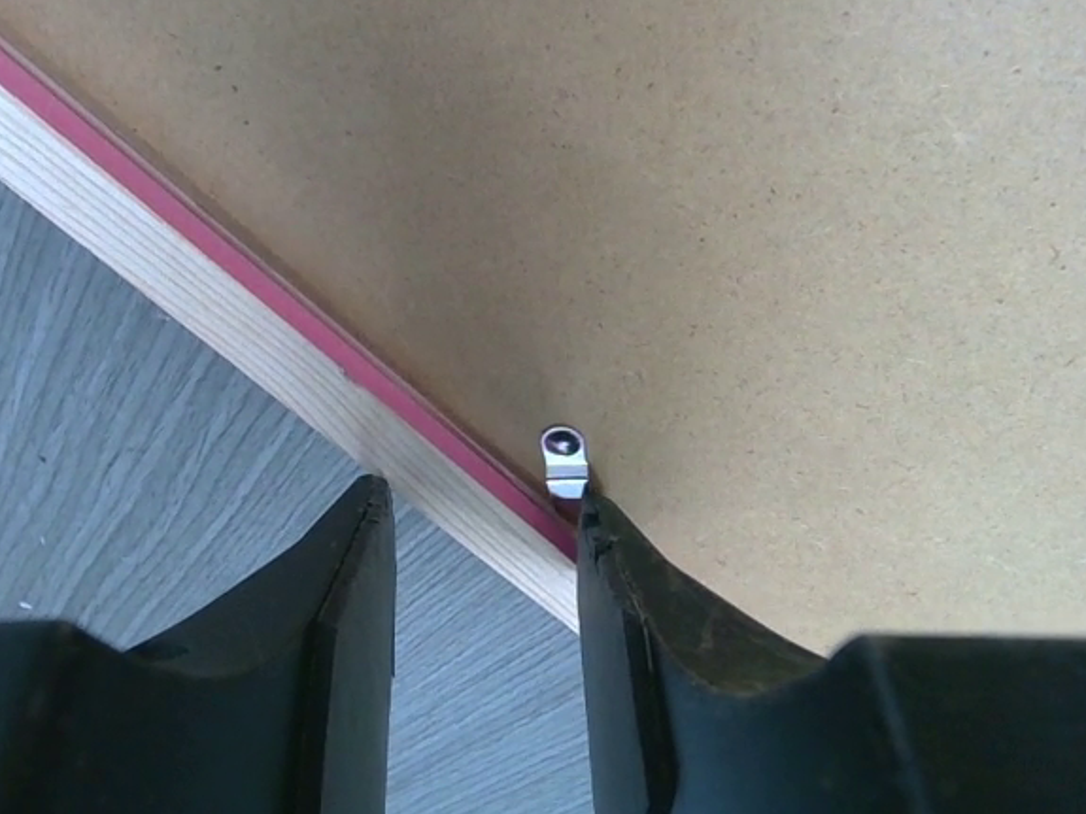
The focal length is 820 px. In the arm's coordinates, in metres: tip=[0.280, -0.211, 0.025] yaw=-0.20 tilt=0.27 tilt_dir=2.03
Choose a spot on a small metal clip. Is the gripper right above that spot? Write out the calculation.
Small metal clip: pixel (565, 459)
Spot straight below the gripper: (496, 507)
Offset right in the picture ≈ 0.012 m
Offset up in the picture ≈ 0.008 m
Picture right, in the arm's axes = (cos(yaw), sin(yaw)) = (cos(-0.20), sin(-0.20)) = (0.980, -0.199)
Picture up, in the arm's axes = (-sin(yaw), cos(yaw)) = (0.199, 0.980)
Move = offset right · picture right + offset up · picture up = 0.012 · (0.980, -0.199) + 0.008 · (0.199, 0.980) = (0.013, 0.005) m
Goal = tip + move = (0.280, -0.211) + (0.013, 0.005) = (0.293, -0.206) m
Length of the move = √(0.013² + 0.005²) = 0.014 m
Lined up (within 0.02 m)? 0.014 < 0.02, so yes
